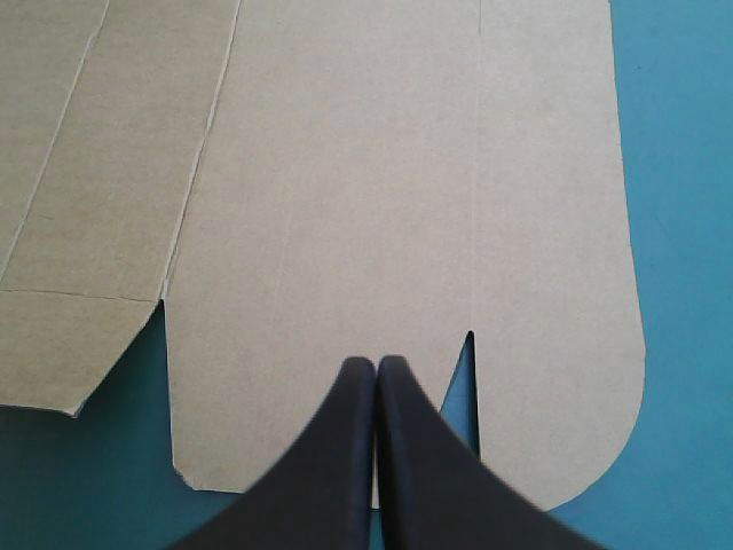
[request] Point to a thin slit, then give the depth in metres. Write not visible for anything that's not in the picture.
[reply] (467, 367), 0.330 meters
[request] What's the spatial distance between pixel (323, 276) and pixel (326, 253) in metres?
[reply] 0.015 meters.
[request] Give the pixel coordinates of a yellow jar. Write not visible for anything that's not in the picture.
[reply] not visible
[request] Give me the range from the camera to pixel (641, 469). (Unit: metres)
[reply] 0.312 meters.
